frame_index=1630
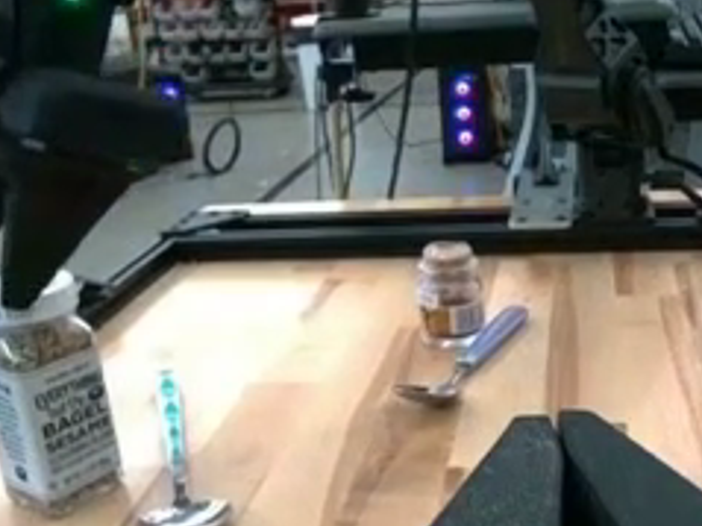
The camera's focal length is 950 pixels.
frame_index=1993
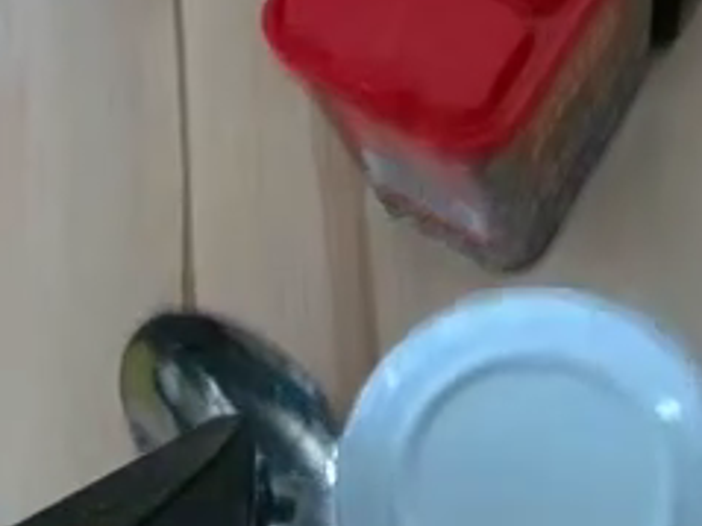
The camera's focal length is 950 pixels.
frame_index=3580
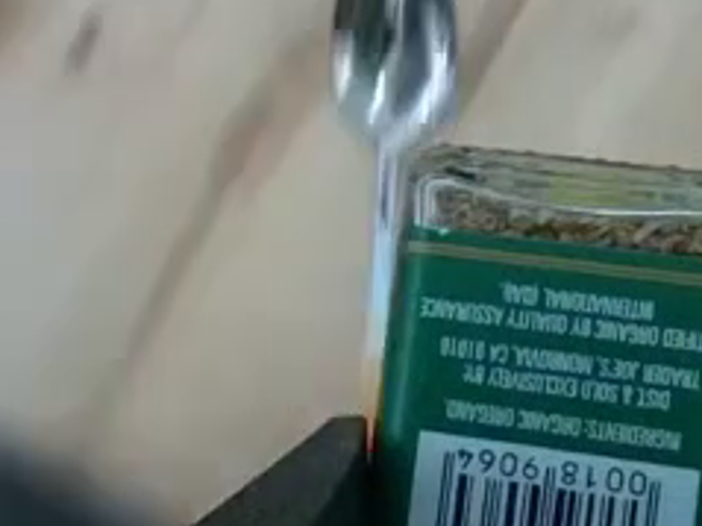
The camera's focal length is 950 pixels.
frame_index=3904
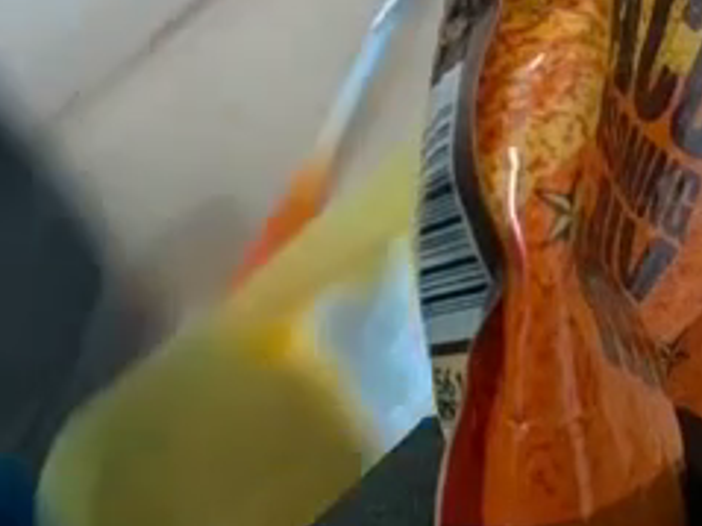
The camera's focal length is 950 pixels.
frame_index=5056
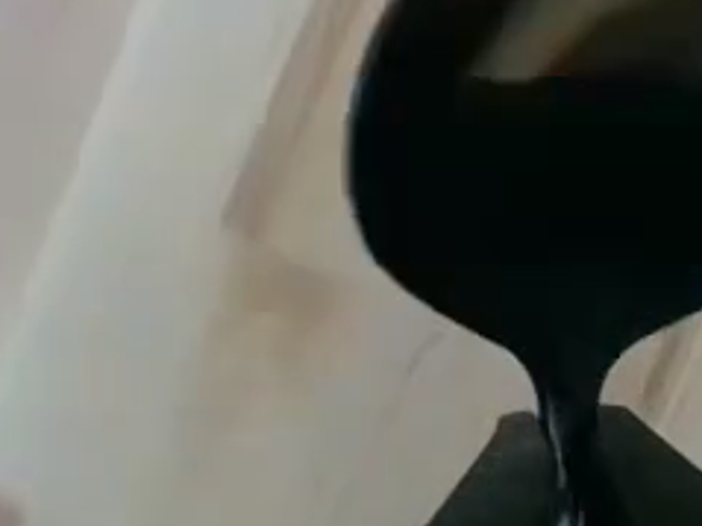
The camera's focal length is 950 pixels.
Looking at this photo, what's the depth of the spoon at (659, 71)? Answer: In this image, the depth of the spoon at (659, 71) is roughly 3.4 inches.
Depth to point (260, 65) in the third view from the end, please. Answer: The depth of point (260, 65) in the third view from the end is 13.0 inches.
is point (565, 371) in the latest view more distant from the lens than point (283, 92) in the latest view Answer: no
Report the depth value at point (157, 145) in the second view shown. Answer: Point (157, 145) in the second view shown has a depth from the camera of 9.8 inches.
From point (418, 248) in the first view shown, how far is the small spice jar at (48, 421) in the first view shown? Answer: Measured in 3D, the distance from point (418, 248) in the first view shown to the small spice jar at (48, 421) in the first view shown is 15.4 inches.
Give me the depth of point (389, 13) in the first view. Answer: By my estimate, point (389, 13) in the first view is 50.0 inches from the camera.
